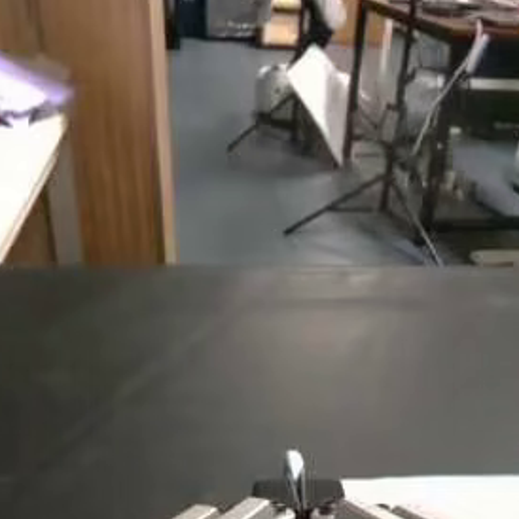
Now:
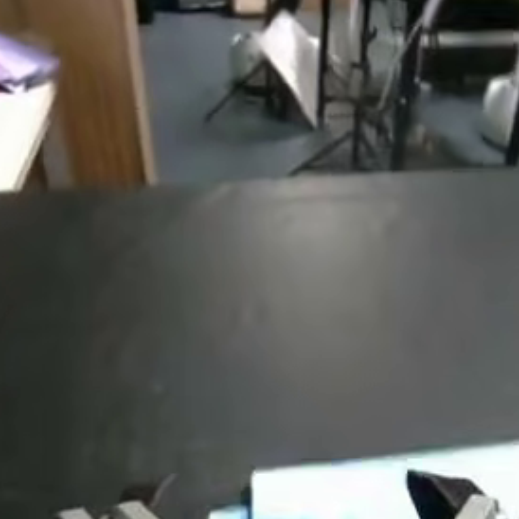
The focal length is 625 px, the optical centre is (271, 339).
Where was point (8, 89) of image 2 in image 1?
[8, 123]
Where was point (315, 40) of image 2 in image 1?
[345, 76]
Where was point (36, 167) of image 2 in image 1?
[37, 210]
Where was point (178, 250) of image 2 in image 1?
[205, 377]
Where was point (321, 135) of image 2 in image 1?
[348, 175]
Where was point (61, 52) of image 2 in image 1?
[77, 80]
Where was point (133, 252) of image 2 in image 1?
[141, 377]
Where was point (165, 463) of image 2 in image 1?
out of view
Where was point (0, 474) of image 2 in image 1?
out of view
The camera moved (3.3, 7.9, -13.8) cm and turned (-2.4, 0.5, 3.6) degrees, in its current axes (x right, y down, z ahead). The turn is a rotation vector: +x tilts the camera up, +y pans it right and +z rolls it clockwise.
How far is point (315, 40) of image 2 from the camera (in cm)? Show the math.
Match in image 1: (345, 76)
Lens distortion: small
Without the rotation = (345, 76) rotated by (2.4, -0.5, -3.6) degrees = (323, 41)
Shift in x = 323 - 315 = 8 px, too small to triangulate
Depth ≈ 327.3 cm
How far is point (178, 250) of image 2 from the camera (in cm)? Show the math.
Match in image 1: (205, 377)
Lens distortion: small
Without the rotation = (205, 377) rotated by (2.4, -0.5, -3.6) degrees = (201, 355)
Shift in y = 355 - 250 = 105 px
Pixels from centre = 355 - 339 = 16 px
Depth = (focal length · move down - pixels from centre · move ahead) / shift = (625 · 7.9 - 16 · (-13.8)) / 105 = (4937.5 - (-220.8)) / 105 = 5158.3 / 105 = 49.1 cm
